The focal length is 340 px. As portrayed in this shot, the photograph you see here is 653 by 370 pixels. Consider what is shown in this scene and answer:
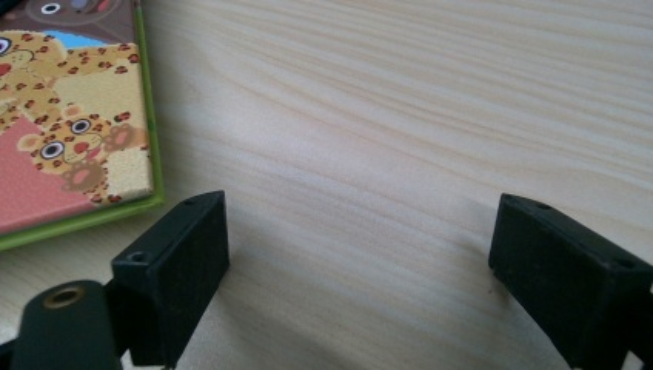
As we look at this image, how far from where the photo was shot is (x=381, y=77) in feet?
0.458

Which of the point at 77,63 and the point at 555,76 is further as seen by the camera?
the point at 555,76

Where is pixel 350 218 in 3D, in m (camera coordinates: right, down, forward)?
(0.008, 0.011, 0.108)

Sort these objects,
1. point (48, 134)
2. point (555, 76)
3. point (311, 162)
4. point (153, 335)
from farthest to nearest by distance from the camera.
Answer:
point (555, 76)
point (311, 162)
point (48, 134)
point (153, 335)

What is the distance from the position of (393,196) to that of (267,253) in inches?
1.76

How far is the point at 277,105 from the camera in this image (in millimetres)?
132

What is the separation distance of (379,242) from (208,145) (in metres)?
0.070

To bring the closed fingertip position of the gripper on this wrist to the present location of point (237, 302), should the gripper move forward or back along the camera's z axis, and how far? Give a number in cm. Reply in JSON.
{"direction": "back", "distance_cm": 1.9}

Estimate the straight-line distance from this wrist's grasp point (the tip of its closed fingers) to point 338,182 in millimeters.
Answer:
9

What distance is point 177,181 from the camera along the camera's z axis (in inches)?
4.50

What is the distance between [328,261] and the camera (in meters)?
0.100

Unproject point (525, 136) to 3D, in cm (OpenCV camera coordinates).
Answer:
(7.5, -1.8, 12.4)

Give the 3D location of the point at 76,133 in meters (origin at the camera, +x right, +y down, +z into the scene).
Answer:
(-0.066, -0.014, 0.088)

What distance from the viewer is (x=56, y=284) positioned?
0.097m

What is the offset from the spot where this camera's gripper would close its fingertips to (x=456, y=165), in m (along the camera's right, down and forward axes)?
(0.037, -0.013, 0.005)

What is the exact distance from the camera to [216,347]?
88 millimetres

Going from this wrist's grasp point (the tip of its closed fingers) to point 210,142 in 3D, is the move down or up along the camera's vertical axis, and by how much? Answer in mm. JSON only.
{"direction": "up", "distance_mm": 22}

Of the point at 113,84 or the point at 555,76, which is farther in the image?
the point at 555,76

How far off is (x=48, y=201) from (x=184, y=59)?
0.089m

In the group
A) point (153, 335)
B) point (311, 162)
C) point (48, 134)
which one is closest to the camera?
point (153, 335)

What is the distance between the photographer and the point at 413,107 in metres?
0.132

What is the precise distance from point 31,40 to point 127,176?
66 millimetres

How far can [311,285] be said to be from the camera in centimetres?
9.6

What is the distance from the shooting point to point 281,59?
14.5cm

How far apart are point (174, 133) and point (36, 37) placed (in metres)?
0.049

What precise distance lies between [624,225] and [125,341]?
0.139 meters

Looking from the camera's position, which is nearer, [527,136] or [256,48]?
[527,136]
